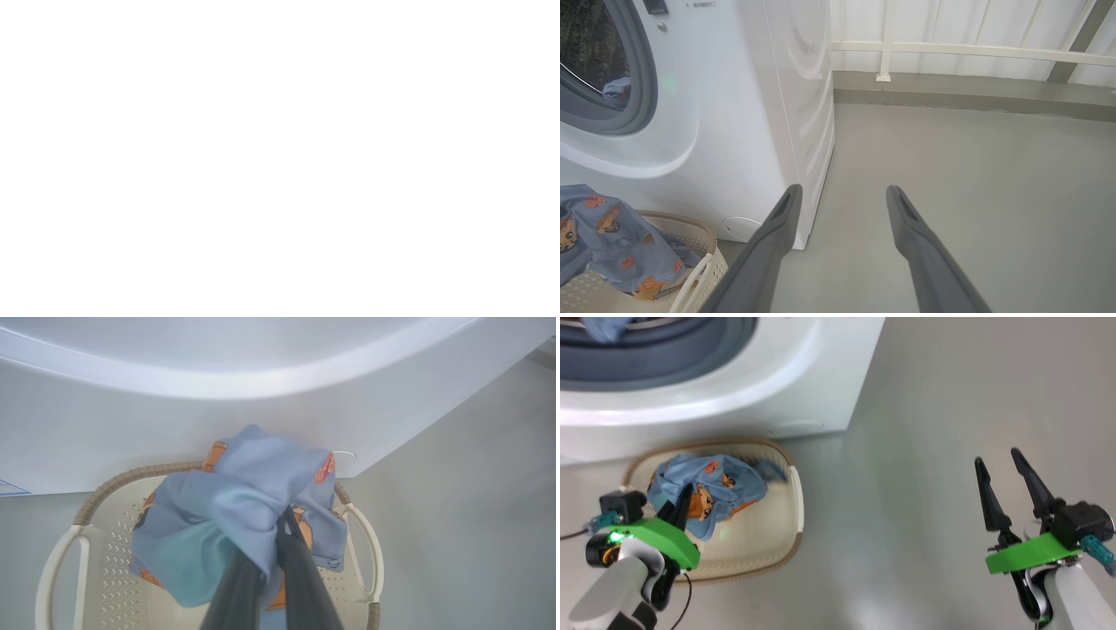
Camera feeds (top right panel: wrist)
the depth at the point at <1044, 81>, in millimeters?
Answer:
1047 millimeters
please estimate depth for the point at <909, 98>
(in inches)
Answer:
39.5 inches
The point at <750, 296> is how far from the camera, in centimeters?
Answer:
5.8 centimeters
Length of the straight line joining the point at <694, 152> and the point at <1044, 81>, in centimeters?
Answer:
153.2 centimeters
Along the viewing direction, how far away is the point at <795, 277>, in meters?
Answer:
0.456 meters
